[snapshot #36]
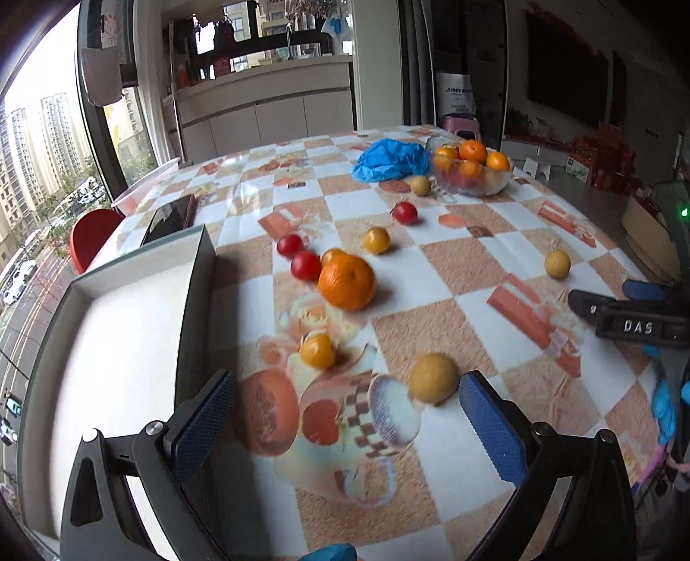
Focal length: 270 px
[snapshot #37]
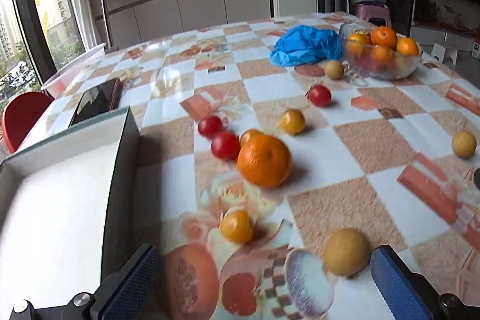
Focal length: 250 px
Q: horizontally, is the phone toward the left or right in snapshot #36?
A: Left.
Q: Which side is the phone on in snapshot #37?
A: Left.
